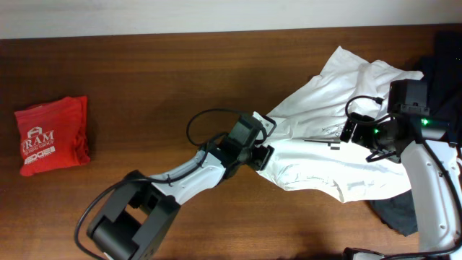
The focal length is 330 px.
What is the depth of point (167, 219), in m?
0.449
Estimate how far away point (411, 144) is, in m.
0.514
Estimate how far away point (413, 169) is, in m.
0.507
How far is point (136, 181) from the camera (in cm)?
47.2
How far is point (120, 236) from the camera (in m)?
0.462
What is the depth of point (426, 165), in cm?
48.4
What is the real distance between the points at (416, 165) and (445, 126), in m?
0.085
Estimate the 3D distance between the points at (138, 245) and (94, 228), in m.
0.072
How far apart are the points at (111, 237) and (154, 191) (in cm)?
8.5
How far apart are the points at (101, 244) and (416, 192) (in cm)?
46.7
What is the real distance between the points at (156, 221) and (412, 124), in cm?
41.9
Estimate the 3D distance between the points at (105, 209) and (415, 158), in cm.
46.8
